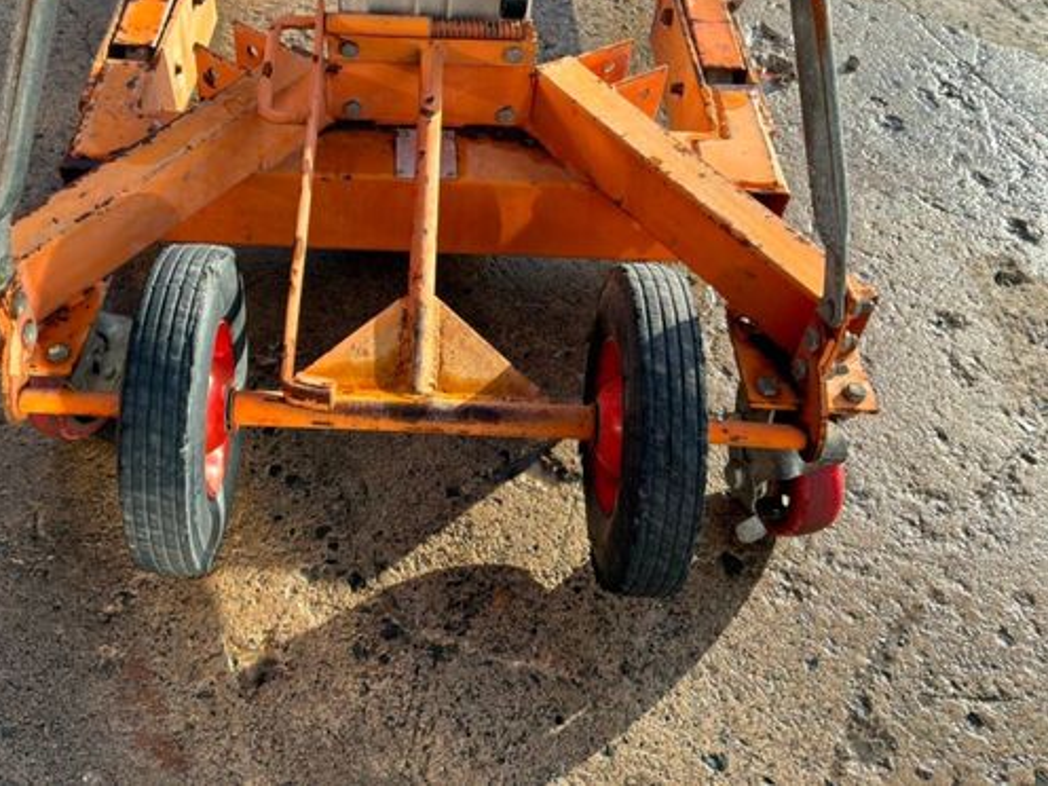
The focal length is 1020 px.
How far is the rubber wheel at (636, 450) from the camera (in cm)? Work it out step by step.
Opposite edges: (644, 263), (644, 597)
True size ≈ 27.5 cm
Size in the image = 597 - 263 = 334 px
Depth = focal length * true size / size in the image = 1020 * 27.5 / 334 = 84.0 cm
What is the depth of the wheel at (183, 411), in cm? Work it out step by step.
Opposite edges: (199, 244), (166, 576)
True size ≈ 27.5 cm
Size in the image = sqrt((199 - 166)^2 + (576 - 244)^2) = 334 px
Depth = focal length * true size / size in the image = 1020 * 27.5 / 334 = 84.0 cm
